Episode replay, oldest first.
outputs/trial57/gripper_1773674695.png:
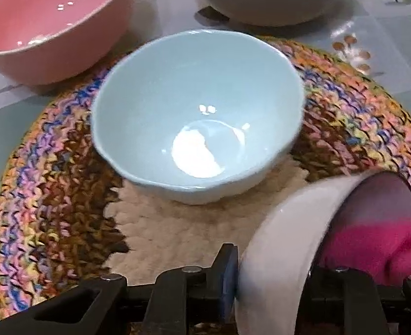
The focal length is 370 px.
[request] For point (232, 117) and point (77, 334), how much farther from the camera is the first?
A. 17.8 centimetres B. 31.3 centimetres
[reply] A.
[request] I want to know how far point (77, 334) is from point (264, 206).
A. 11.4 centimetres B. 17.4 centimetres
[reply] B.
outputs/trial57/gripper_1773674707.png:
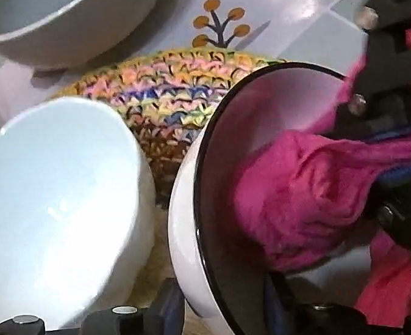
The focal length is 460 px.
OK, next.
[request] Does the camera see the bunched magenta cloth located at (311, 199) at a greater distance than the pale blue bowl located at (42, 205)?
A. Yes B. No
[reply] B.
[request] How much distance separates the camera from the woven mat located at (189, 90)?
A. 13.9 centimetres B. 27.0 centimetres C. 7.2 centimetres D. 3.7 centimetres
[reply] B.
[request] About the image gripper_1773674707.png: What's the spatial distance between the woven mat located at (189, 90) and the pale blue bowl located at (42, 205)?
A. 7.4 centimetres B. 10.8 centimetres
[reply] B.
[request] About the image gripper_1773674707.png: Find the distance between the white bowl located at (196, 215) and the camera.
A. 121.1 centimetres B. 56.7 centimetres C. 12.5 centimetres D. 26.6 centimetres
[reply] C.
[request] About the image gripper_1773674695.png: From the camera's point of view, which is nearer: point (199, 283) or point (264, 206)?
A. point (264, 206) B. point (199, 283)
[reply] B.
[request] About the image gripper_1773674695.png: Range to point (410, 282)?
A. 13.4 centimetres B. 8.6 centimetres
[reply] B.
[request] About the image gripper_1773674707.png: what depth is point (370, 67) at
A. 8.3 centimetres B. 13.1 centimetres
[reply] B.
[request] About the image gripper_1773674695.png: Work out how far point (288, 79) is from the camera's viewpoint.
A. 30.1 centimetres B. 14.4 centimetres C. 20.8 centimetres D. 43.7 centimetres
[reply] C.
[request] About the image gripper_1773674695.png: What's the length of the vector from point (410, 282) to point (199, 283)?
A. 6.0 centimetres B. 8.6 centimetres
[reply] A.
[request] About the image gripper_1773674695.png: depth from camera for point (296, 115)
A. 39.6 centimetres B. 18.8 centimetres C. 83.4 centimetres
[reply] B.
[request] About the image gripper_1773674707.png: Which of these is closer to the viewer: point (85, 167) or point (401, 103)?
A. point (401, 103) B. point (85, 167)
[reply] A.
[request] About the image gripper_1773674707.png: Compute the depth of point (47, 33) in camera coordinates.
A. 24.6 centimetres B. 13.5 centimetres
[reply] A.
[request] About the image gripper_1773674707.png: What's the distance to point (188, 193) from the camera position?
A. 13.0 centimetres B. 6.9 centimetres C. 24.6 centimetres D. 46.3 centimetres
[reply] A.
